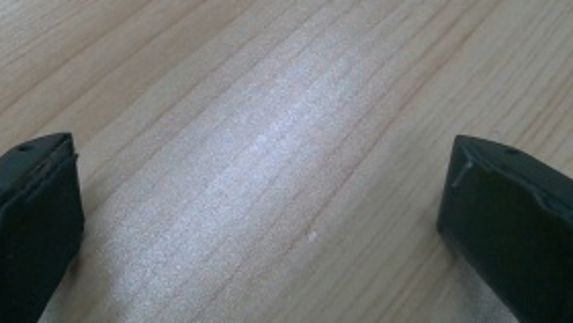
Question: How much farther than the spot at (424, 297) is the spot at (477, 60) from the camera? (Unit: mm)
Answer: 31 mm

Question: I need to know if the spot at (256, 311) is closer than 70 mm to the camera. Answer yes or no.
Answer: no

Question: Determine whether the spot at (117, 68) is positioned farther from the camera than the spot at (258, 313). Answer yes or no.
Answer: yes

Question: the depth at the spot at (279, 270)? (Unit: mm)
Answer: 100 mm

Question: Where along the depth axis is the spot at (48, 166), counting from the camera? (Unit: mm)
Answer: 76 mm

